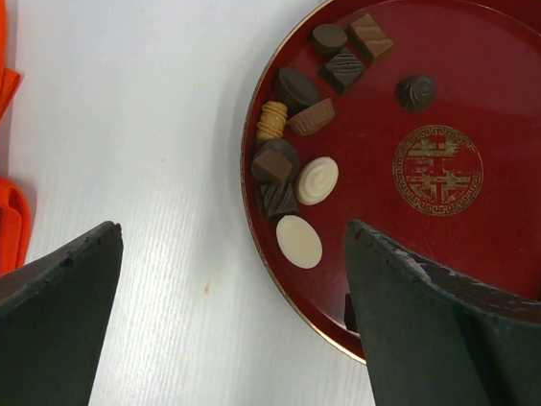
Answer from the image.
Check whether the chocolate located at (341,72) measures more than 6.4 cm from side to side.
no

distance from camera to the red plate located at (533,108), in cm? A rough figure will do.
around 32 cm

